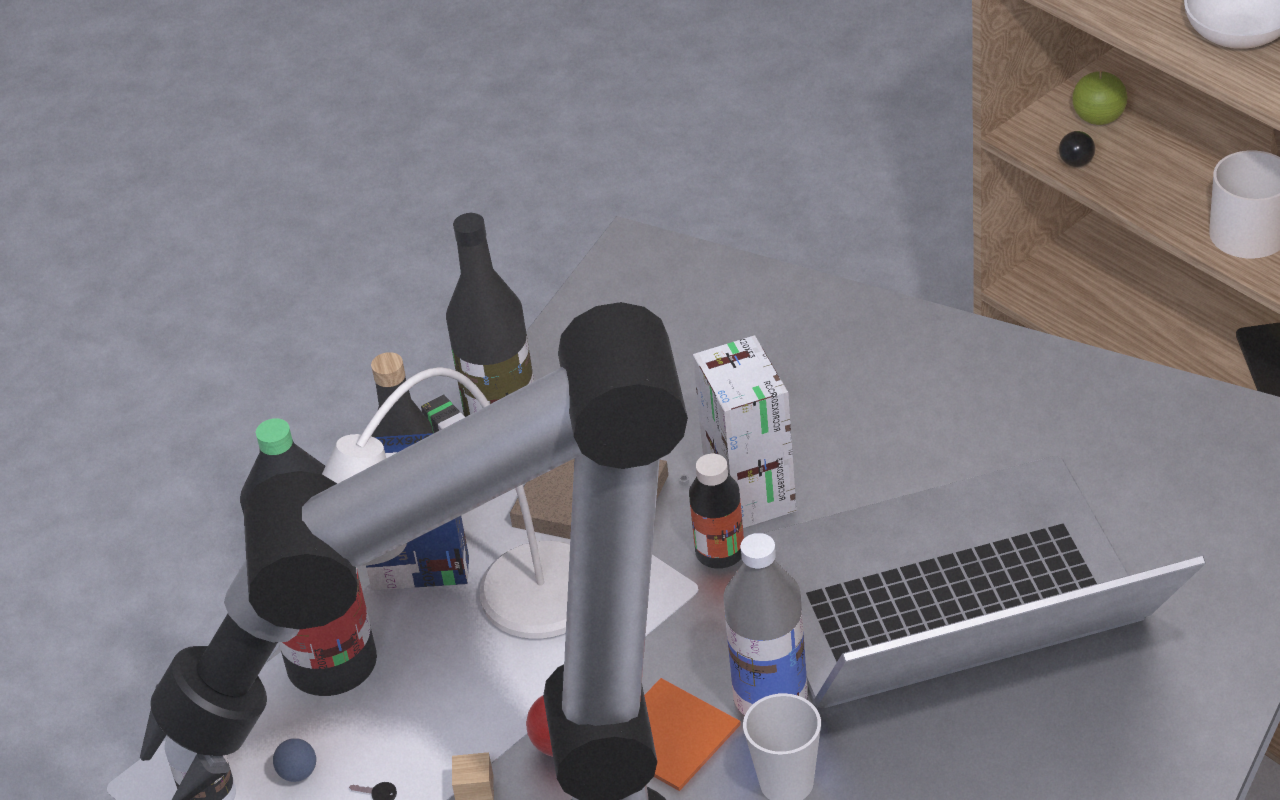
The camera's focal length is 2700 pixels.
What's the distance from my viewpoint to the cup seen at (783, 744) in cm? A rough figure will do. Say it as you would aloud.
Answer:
Two hundred forty-five centimetres.
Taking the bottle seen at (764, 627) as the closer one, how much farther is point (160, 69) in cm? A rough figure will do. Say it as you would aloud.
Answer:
Two hundred thirty-nine centimetres.
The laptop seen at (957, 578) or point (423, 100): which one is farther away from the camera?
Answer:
Point (423, 100).
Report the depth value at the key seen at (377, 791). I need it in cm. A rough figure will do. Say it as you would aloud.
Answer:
Two hundred forty-seven centimetres.
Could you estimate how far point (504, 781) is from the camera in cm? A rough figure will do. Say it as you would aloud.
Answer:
Two hundred forty-eight centimetres.
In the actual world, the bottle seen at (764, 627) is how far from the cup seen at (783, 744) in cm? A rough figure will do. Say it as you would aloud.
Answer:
Thirteen centimetres.
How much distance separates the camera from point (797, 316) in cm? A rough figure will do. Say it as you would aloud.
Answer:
Two hundred ninety centimetres.
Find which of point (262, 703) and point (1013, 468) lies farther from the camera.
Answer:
Point (1013, 468).
